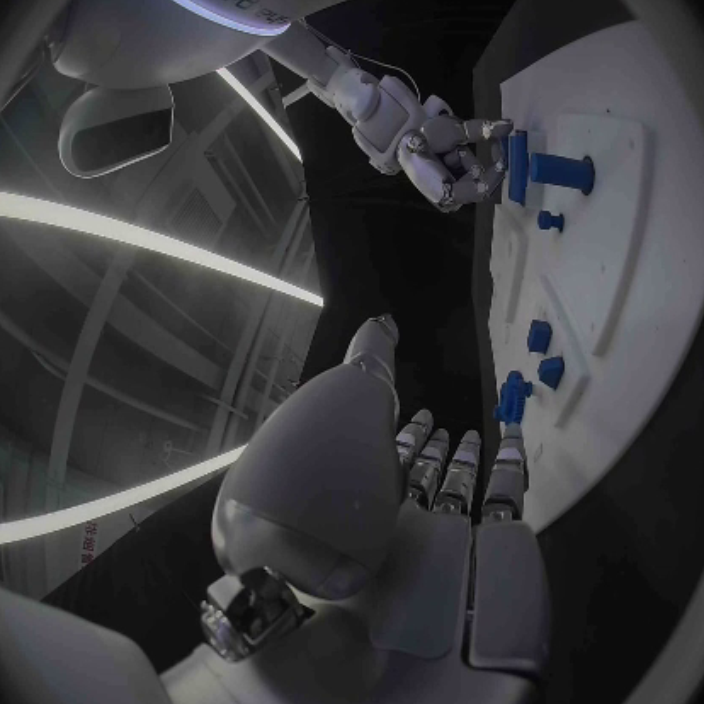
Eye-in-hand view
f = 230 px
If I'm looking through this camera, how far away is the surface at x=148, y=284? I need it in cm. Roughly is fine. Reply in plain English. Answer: Looks like 167 centimetres.
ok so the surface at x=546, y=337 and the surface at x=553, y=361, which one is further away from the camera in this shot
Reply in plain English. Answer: The surface at x=546, y=337 is further away.
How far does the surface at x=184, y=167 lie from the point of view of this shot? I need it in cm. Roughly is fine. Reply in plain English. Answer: It's about 188 centimetres away.
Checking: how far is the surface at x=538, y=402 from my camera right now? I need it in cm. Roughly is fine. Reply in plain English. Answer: Looks like 18 centimetres.
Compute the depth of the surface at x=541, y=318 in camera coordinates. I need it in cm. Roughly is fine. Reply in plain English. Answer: Looks like 17 centimetres.
